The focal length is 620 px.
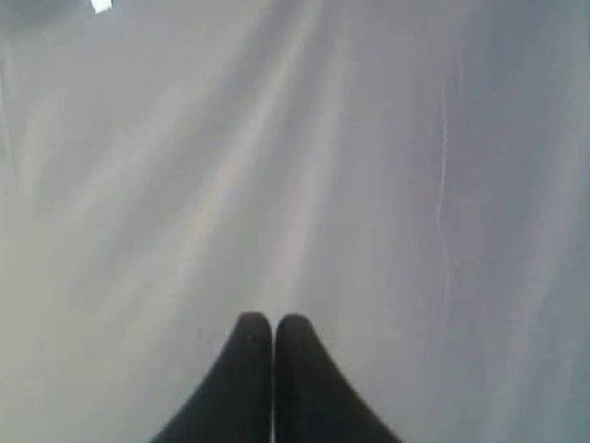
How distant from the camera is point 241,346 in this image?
10.1 centimetres

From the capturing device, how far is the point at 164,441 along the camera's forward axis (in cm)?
7.4

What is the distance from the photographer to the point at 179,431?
77 mm

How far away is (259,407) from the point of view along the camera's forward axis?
86 mm

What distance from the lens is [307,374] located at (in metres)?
0.092

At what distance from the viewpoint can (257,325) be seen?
11.1 cm

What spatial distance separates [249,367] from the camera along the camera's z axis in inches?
3.68

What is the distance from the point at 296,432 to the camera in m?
0.080

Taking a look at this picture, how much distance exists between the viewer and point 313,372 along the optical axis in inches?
3.67
